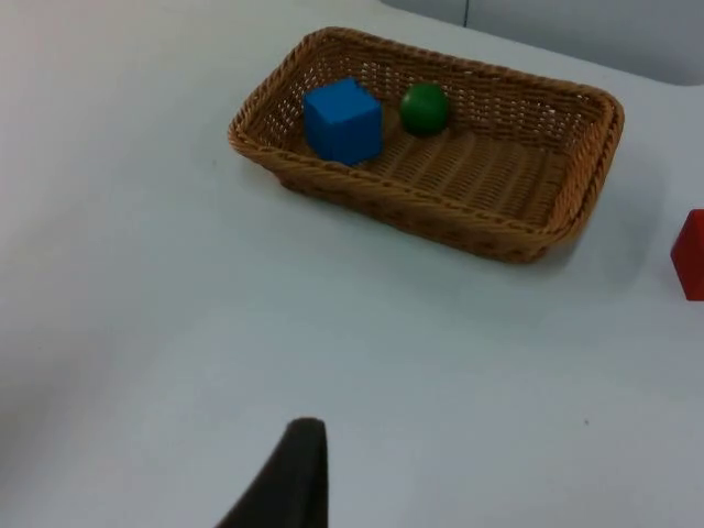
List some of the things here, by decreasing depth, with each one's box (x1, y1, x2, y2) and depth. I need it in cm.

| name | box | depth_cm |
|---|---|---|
| green ball | [400, 82, 450, 136] | 58.6 |
| brown wicker basket | [229, 28, 624, 262] | 58.6 |
| blue cube | [304, 78, 382, 165] | 53.8 |
| red block | [671, 209, 704, 300] | 49.7 |

